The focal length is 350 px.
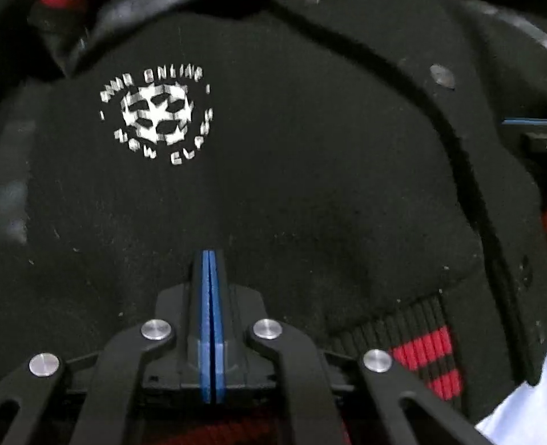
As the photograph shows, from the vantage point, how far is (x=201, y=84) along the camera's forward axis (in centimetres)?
14.9

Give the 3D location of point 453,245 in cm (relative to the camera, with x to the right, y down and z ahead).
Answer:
(6.7, 1.0, 11.8)

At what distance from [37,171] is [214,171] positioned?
3.20 inches

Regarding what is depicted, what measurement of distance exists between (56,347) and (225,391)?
2.87 inches

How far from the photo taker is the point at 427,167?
128 mm

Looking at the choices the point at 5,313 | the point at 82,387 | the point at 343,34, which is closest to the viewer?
the point at 82,387

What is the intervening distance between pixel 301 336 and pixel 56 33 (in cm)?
21.2

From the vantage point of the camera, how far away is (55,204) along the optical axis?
12.3cm

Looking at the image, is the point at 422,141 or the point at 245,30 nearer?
the point at 422,141

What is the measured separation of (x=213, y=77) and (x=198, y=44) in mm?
30

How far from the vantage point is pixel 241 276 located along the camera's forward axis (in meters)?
0.12

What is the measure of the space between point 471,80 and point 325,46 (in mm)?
77

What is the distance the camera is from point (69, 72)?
0.572 ft

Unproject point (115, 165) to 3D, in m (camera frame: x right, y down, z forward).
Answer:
(-0.064, -0.023, 0.132)

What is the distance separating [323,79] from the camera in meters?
0.15

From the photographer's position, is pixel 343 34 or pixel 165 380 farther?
pixel 343 34

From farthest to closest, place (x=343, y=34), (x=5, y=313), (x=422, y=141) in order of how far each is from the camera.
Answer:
(x=343, y=34) > (x=422, y=141) > (x=5, y=313)

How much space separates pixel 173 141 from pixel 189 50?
5.8cm

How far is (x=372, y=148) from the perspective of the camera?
0.13 meters

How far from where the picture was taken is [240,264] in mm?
121

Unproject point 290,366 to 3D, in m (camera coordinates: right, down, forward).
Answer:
(0.005, 0.031, 0.073)

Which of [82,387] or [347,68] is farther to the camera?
[347,68]

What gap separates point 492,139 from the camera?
0.13m
